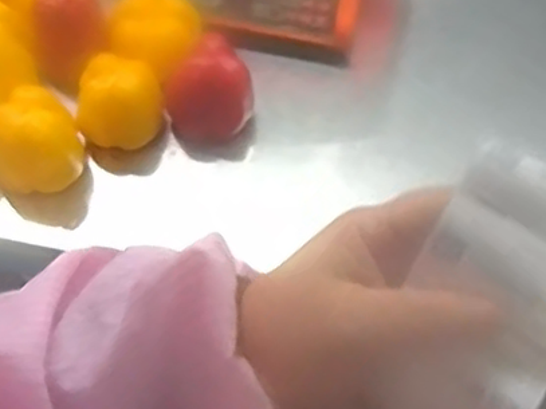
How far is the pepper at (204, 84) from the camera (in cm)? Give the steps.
Edge pixels: (209, 31), (209, 152)
Real size ≈ 11.1 cm
Apparent size = 152 - 31 = 121 px
Focal length ≈ 830 px
Depth = focal length · real size / apparent size = 830 · 11.1 / 121 = 76.1 cm
